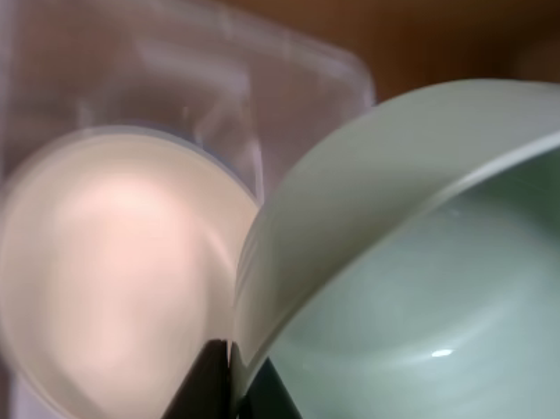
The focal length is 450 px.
camera-nearest of the surface at (x=229, y=414) and the surface at (x=125, y=35): the surface at (x=229, y=414)
dist the surface at (x=332, y=398) to the surface at (x=449, y=325): 4.0 cm
Distance (the surface at (x=125, y=35), the surface at (x=64, y=261)): 15.4 cm
farther from lens, the surface at (x=64, y=261) or the surface at (x=449, y=325): the surface at (x=64, y=261)
the surface at (x=332, y=398) range from camera: 12.9 cm
the surface at (x=295, y=18) range from camera: 54.5 cm
